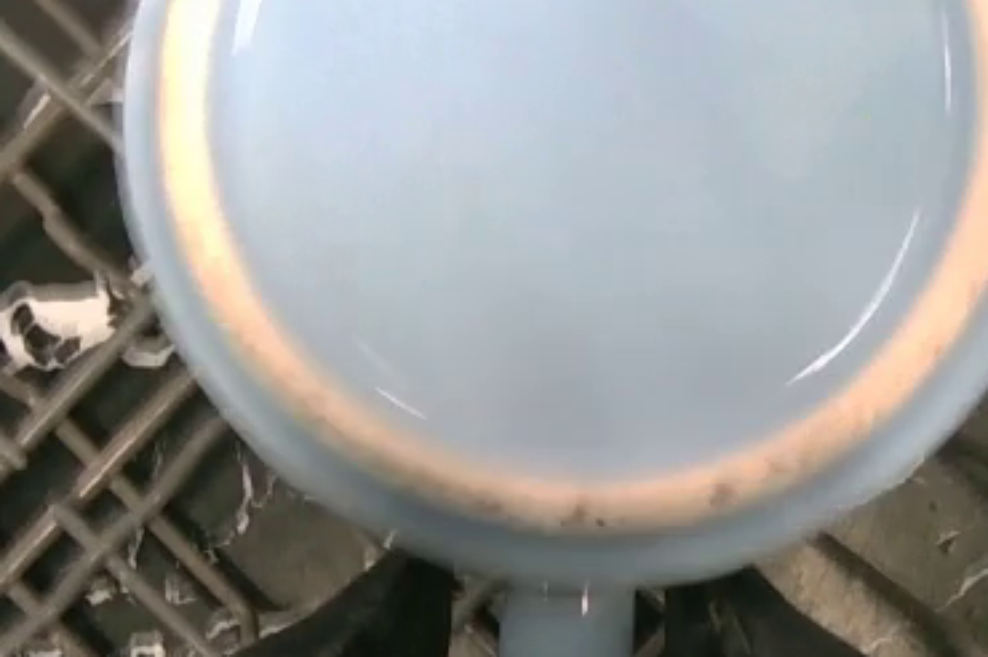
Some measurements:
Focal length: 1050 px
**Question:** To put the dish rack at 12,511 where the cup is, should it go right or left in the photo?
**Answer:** right

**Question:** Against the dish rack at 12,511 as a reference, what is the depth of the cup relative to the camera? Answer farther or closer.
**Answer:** closer

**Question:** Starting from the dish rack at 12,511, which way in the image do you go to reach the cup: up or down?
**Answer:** up

